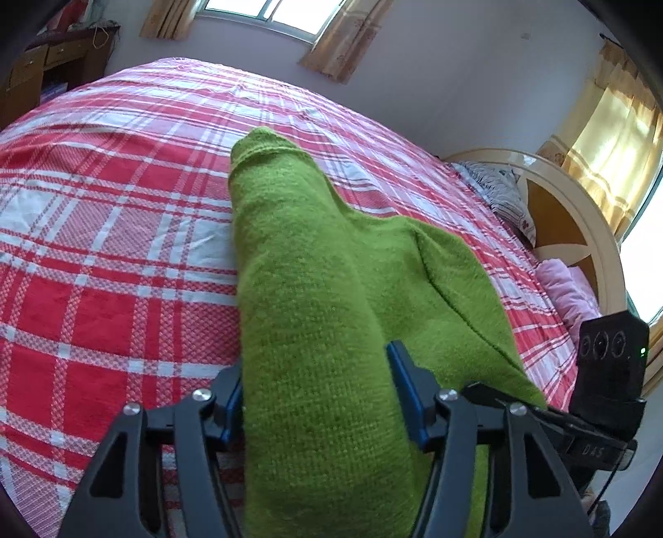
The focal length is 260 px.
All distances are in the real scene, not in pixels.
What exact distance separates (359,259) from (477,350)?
97 mm

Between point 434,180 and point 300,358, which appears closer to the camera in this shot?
point 300,358

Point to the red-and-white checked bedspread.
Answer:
(104, 248)

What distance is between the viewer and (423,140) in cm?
186.7

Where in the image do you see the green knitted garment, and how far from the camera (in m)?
(315, 298), 0.088 m

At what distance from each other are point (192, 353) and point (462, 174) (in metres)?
1.561

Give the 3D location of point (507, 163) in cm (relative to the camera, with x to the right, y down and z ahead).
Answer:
(119.6, -76.8, 118.8)

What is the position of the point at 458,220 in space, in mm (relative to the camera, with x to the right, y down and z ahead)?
(283, -128, 467)

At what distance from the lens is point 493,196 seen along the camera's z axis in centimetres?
99.5

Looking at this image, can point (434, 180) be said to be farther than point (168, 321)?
Yes

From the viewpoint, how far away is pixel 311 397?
0.232 ft

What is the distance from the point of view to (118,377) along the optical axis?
0.071m

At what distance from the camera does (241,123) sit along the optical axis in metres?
0.294

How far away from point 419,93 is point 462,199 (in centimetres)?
153.5

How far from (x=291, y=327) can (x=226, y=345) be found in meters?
0.044

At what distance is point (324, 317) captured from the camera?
8.5cm

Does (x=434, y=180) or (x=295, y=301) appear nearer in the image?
(x=295, y=301)

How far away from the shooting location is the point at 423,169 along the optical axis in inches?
27.36

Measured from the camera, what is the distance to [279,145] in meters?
0.159
